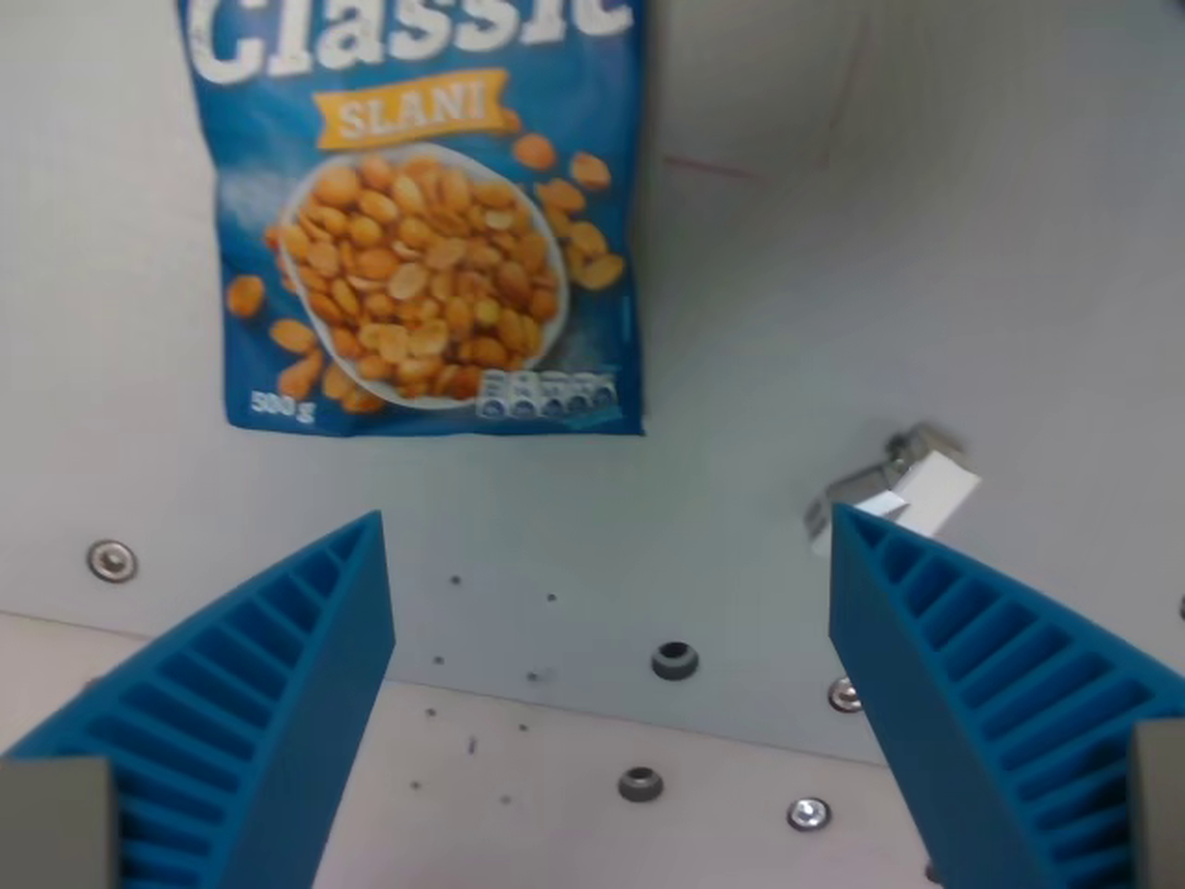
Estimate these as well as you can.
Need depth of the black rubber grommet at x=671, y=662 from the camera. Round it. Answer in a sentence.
The camera is 43 centimeters from the black rubber grommet at x=671, y=662.

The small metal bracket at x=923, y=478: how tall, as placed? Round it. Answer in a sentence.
Its top is 2 centimeters up.

